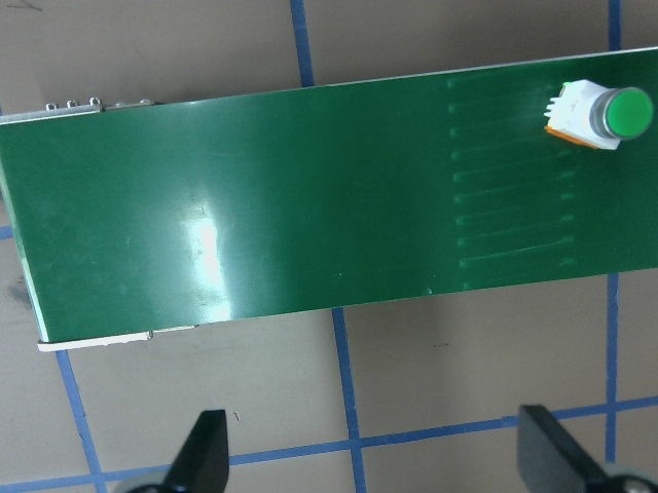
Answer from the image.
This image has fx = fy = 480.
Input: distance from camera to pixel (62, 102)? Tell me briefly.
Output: Estimated at 14.4 in.
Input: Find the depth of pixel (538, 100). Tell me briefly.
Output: Somewhere near 12.4 in.
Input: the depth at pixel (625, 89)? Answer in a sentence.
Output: It's roughly 10.8 in from the lens.
